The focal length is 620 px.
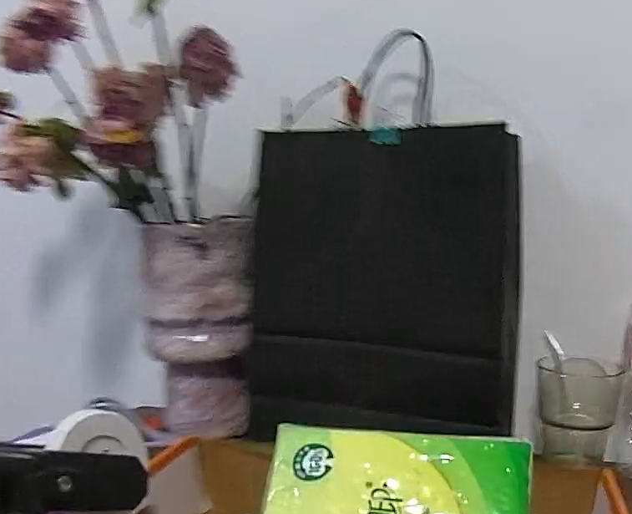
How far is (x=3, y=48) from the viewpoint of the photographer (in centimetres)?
59.5

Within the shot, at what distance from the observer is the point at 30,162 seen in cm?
57.7

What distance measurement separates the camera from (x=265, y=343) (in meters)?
0.607

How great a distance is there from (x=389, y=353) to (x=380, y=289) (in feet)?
0.193

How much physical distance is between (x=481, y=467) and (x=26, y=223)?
944 millimetres

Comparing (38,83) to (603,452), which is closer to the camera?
(603,452)

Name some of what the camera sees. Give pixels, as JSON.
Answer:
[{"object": "disc", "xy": [96, 441]}]

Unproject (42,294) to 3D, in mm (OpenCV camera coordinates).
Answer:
(-431, 42, 913)

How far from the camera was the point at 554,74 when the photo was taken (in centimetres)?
57.5

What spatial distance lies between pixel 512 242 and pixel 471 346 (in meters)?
0.096

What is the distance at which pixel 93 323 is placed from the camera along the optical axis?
0.866m

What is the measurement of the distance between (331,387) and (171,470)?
189 millimetres

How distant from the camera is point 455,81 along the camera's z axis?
61.9 cm

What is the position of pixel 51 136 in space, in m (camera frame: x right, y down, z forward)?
(-0.278, -0.136, 0.608)

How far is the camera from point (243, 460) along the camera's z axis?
0.473 metres

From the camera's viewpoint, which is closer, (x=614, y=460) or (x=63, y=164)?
(x=614, y=460)

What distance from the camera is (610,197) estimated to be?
561 mm

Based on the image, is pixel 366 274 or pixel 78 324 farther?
pixel 78 324
